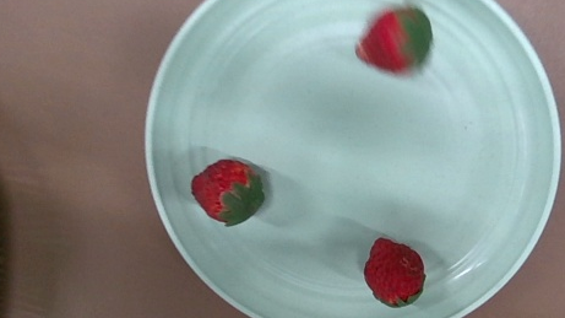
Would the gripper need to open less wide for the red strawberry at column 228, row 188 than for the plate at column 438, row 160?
yes
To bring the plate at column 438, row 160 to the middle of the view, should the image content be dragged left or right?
left
